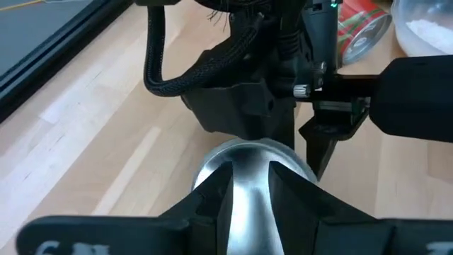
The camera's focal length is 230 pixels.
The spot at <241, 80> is 14.3 centimetres above the table.
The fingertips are 11.0 centimetres off the table.
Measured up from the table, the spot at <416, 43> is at 2.9 centimetres.
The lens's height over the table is 21.4 centimetres.
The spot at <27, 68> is 1.7 centimetres above the table.
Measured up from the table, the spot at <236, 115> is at 12.7 centimetres.
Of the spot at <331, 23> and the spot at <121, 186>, the spot at <331, 23> is higher.
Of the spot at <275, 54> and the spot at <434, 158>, the spot at <434, 158> is lower.
